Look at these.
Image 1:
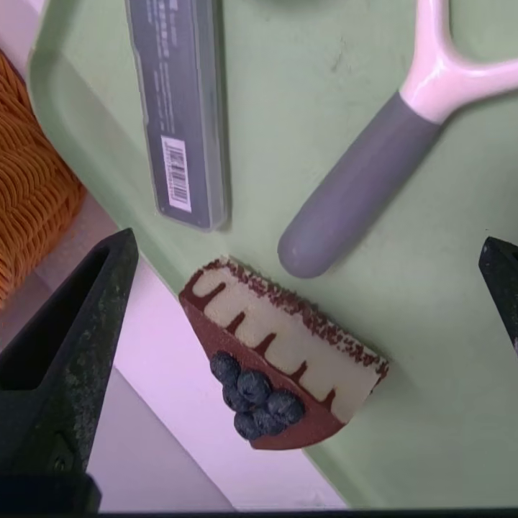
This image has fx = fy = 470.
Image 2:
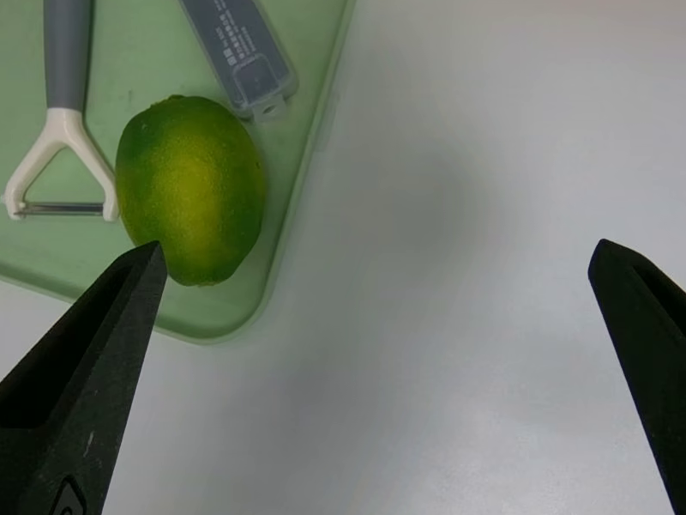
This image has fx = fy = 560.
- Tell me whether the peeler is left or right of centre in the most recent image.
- Left.
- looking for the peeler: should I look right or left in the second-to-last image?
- Right.
